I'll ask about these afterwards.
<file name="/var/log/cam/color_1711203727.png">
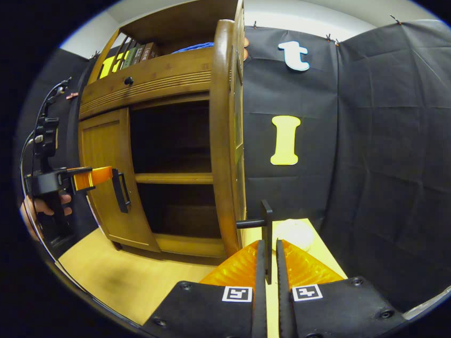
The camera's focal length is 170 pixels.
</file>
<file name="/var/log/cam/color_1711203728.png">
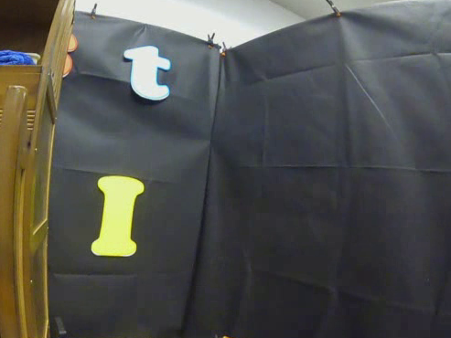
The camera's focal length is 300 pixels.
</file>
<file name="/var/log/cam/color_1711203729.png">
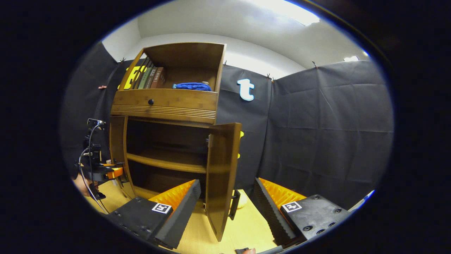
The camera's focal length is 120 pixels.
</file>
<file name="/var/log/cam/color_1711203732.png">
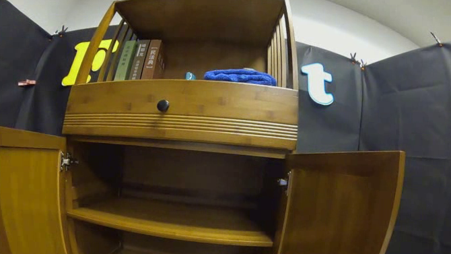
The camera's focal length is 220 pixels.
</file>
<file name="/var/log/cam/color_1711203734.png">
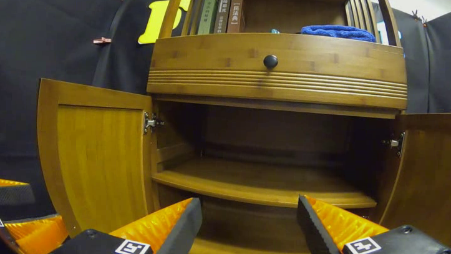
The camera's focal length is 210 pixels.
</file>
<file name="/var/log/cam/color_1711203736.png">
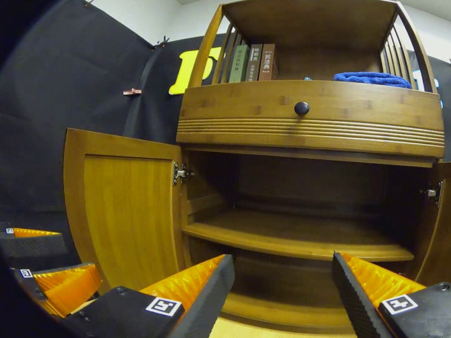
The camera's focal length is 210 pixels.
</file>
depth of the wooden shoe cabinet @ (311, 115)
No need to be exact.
32 centimetres
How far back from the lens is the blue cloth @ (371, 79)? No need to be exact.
32 centimetres
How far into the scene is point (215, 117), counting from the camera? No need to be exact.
41 centimetres
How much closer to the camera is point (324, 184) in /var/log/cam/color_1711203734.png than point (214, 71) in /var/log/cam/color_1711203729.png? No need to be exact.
39 centimetres
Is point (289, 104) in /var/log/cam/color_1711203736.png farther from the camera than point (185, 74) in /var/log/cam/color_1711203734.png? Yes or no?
no
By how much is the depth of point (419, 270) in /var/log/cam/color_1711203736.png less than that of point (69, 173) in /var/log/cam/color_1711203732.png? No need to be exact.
23 centimetres
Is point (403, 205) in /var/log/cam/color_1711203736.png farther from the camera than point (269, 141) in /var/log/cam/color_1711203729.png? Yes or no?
no
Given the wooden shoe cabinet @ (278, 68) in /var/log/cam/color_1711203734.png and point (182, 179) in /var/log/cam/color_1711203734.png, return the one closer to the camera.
the wooden shoe cabinet @ (278, 68) in /var/log/cam/color_1711203734.png
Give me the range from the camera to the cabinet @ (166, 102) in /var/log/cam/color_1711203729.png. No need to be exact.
41 centimetres
